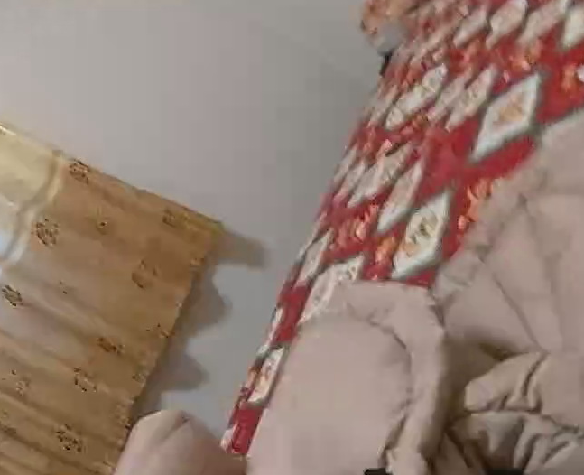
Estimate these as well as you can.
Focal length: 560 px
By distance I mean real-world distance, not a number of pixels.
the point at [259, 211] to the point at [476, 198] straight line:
1.42 metres.
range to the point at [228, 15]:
2.10 metres.
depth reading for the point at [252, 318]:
1.70 metres.
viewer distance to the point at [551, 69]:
0.43 metres.
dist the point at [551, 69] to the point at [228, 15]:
1.90 metres.
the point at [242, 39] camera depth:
2.07 metres.
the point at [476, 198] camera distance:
0.42 metres.
